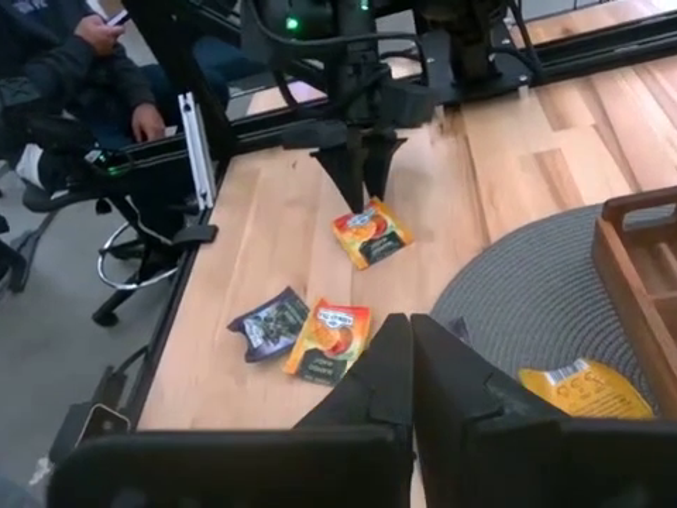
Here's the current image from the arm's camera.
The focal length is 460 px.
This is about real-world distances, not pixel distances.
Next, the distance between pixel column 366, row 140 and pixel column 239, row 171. ~23.5 cm.
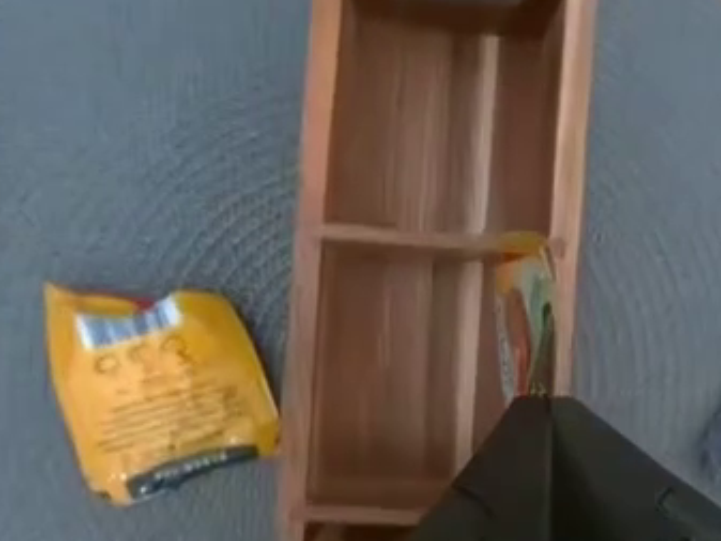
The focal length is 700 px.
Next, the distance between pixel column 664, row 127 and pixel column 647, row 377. ~9.0 cm.
